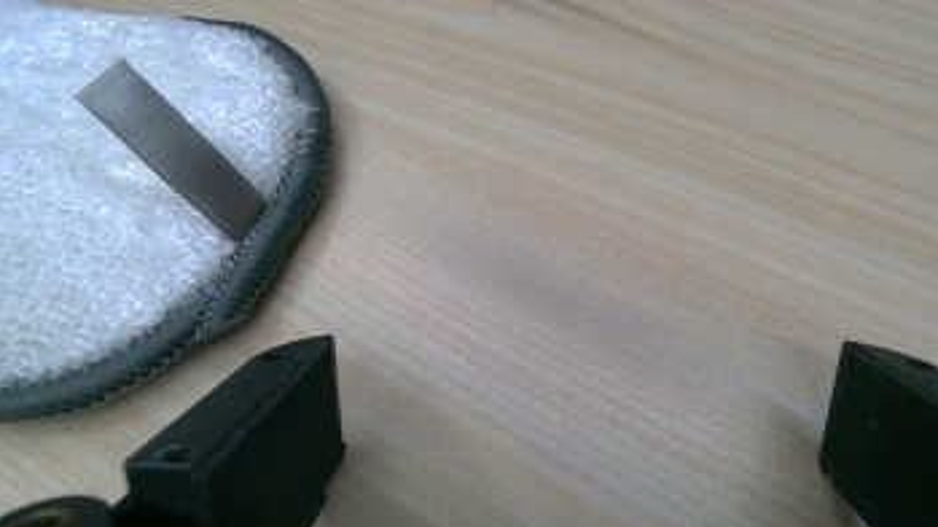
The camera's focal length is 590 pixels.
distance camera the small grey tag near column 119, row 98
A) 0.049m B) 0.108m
B

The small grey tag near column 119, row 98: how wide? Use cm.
1.0cm

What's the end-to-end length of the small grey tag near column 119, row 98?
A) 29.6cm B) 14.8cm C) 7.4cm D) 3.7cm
D

